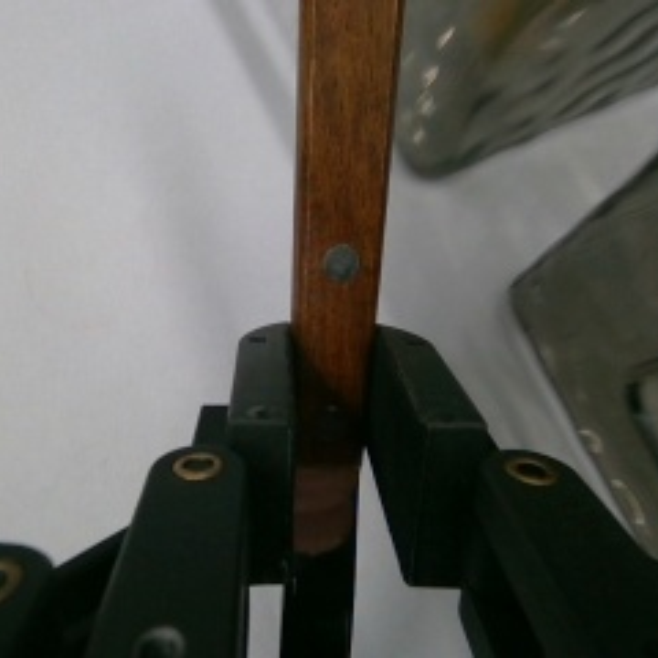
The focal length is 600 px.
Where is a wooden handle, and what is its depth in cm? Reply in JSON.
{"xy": [349, 28], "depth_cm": 7.6}
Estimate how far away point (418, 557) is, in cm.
7.4
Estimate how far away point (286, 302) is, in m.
0.166
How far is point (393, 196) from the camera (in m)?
0.173
